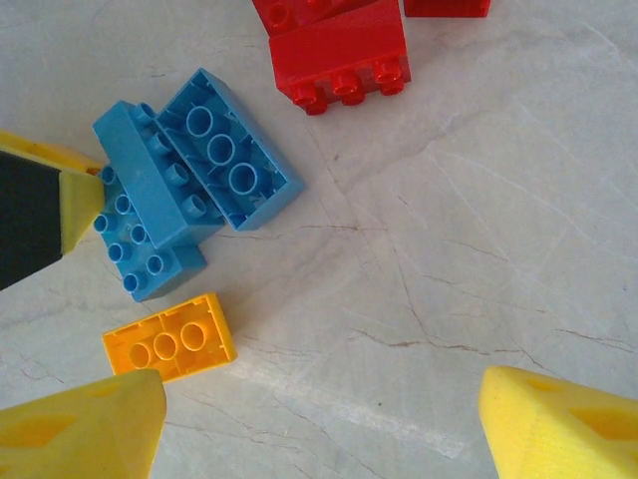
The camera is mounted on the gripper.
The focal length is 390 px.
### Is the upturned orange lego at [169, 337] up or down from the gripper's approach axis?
Down.

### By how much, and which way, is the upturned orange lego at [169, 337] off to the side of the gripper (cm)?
Left 6.9 centimetres.

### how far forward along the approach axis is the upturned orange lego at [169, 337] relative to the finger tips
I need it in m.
0.074 metres.

